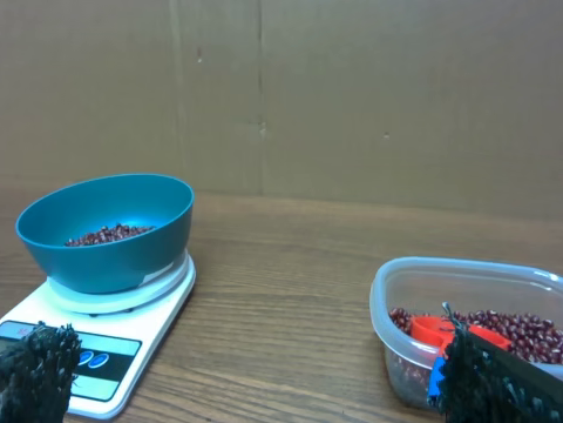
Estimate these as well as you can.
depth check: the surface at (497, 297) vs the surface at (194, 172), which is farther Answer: the surface at (194, 172)
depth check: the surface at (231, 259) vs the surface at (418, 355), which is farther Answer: the surface at (231, 259)
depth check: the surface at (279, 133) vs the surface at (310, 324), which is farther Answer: the surface at (279, 133)
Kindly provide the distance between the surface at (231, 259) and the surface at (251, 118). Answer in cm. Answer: 24.5 centimetres
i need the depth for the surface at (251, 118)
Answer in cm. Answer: 60.2 centimetres
